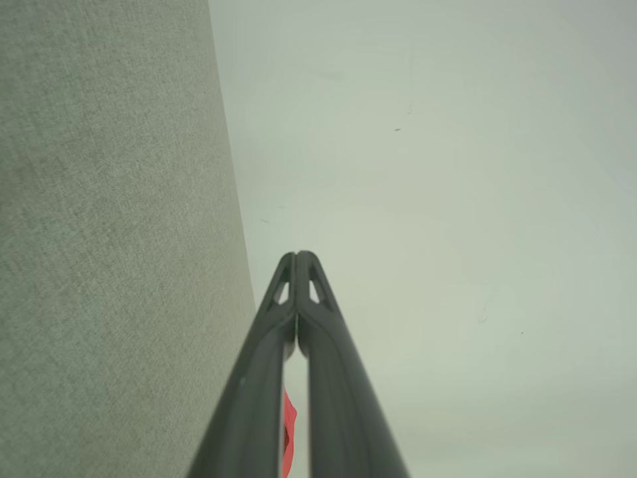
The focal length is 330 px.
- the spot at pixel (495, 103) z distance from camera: 41.6 cm
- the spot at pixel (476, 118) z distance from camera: 42.0 cm
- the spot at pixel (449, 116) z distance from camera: 42.1 cm
